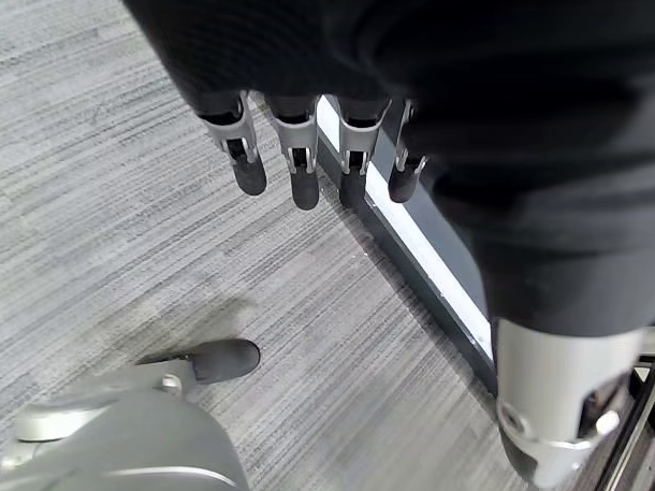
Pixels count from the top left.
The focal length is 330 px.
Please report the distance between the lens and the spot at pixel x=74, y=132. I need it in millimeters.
Roughly 532mm from the viewpoint.
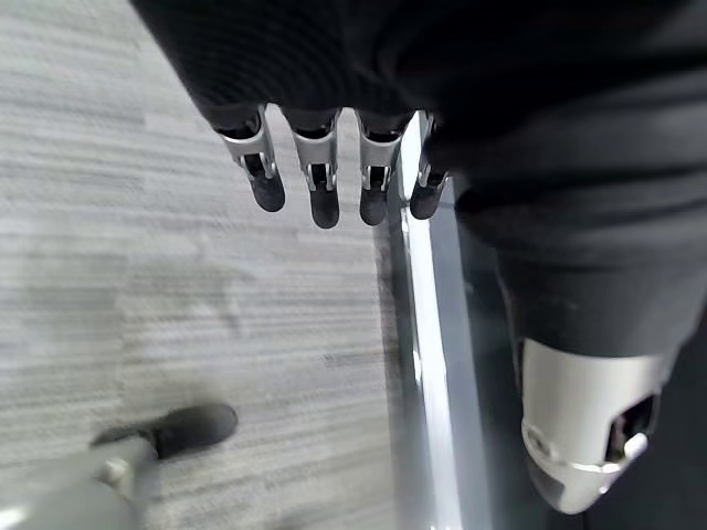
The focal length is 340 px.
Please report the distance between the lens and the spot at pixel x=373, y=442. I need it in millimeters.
Roughly 589mm from the viewpoint.
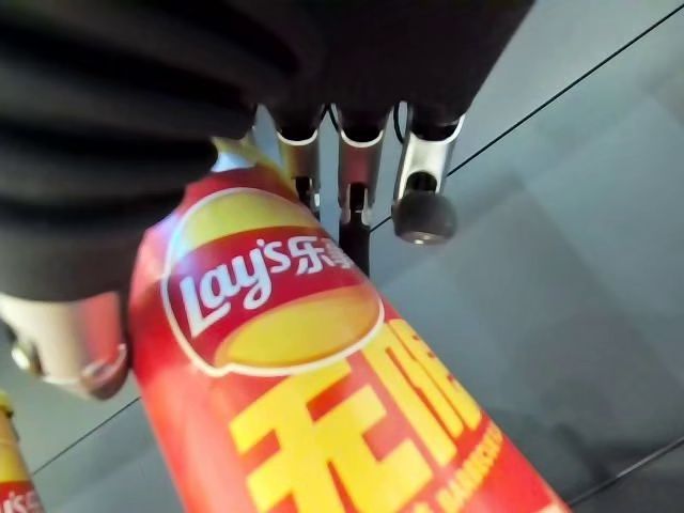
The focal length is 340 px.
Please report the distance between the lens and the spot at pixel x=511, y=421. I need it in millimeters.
Roughly 224mm from the viewpoint.
